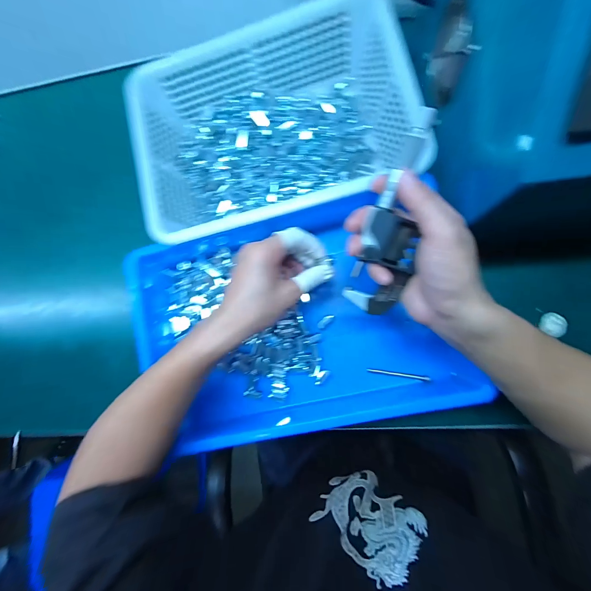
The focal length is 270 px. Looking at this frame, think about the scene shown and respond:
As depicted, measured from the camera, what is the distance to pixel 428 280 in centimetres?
20.4

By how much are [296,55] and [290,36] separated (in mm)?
21

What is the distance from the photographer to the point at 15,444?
119.0 centimetres

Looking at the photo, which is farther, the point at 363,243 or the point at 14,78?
the point at 14,78

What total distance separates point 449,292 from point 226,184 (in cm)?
29.2

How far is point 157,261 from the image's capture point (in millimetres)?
350

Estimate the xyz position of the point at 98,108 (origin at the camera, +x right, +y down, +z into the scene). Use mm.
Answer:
(-441, -418, 600)

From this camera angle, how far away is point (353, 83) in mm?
373

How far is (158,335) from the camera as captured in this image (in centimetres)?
34.1

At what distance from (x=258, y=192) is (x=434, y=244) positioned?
0.783 ft

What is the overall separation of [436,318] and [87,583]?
1.069 feet

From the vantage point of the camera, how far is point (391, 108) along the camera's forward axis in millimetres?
305

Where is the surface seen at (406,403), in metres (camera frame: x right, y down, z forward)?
(0.124, 0.119, 0.298)

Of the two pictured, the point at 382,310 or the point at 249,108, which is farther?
the point at 249,108

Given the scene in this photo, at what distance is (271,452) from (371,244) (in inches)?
17.49

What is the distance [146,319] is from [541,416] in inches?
16.61

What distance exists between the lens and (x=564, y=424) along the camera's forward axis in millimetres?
232

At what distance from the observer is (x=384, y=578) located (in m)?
0.22

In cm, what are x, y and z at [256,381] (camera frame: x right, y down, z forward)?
(-5.1, 11.2, 35.1)

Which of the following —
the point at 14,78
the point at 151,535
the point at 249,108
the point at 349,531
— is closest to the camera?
the point at 151,535

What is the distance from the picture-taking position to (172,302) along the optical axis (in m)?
0.38

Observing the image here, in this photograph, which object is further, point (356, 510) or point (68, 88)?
point (68, 88)

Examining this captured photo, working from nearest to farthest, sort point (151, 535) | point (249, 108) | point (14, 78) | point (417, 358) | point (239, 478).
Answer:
1. point (151, 535)
2. point (417, 358)
3. point (249, 108)
4. point (239, 478)
5. point (14, 78)
